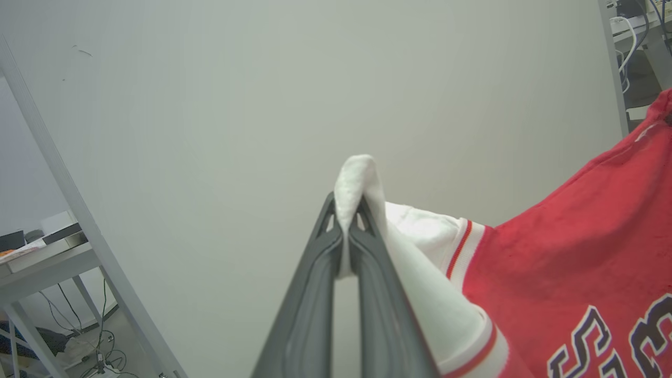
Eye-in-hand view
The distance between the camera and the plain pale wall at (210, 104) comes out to 43.2 centimetres.
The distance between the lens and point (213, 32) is 40.9 centimetres.
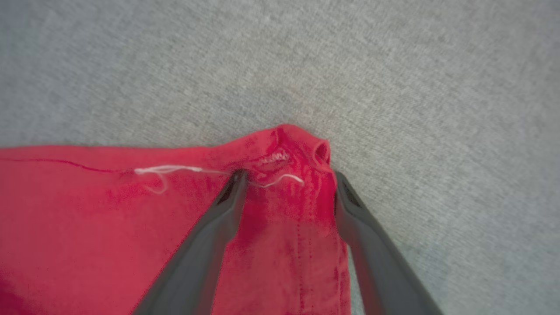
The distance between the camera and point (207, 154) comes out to 9.5 centimetres.
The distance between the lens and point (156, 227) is 10.3 centimetres.
